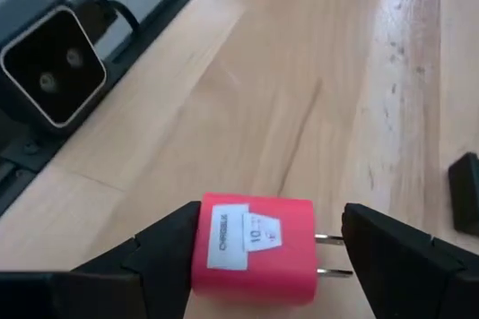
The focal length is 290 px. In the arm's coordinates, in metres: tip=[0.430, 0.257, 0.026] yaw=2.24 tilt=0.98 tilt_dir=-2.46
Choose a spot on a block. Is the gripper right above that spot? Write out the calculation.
Block: pixel (274, 223)
Spot straight below the gripper: (270, 211)
Offset right in the picture ≈ -0.001 m
Offset up in the picture ≈ -0.011 m
Picture right, in the arm's axes = (cos(yaw), sin(yaw)) = (cos(2.24), sin(2.24)) = (-0.620, 0.784)
Picture up, in the arm's axes = (-sin(yaw), cos(yaw)) = (-0.784, -0.620)
Move = offset right × picture right + offset up × picture up = -0.001 × (-0.620, 0.784) + (-0.011) × (-0.784, -0.620) = (0.009, 0.006) m
Target = tip + move = (0.430, 0.257) + (0.009, 0.006) = (0.439, 0.263) m
Length of the move = √(0.009² + 0.006²) = 0.011 m
Lined up (within 0.02 m)? 0.011 < 0.02, so yes
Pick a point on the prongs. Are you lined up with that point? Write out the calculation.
Prongs: pixel (332, 272)
Spot straight below the gripper: (270, 211)
Offset right in the picture ≈ 0.021 m
Offset up in the picture ≈ -0.020 m
Picture right, in the arm's axes = (cos(yaw), sin(yaw)) = (cos(2.24), sin(2.24)) = (-0.620, 0.784)
Picture up, in the arm's axes = (-sin(yaw), cos(yaw)) = (-0.784, -0.620)
Move = offset right × picture right + offset up × picture up = 0.021 × (-0.620, 0.784) + (-0.020) × (-0.784, -0.620) = (0.003, 0.029) m
Target = tip + move = (0.430, 0.257) + (0.003, 0.029) = (0.433, 0.286) m
Length of the move = √(0.003² + 0.029²) = 0.029 m
Lined up (within 0.02 m)? 0.029 ≥ 0.02, so no
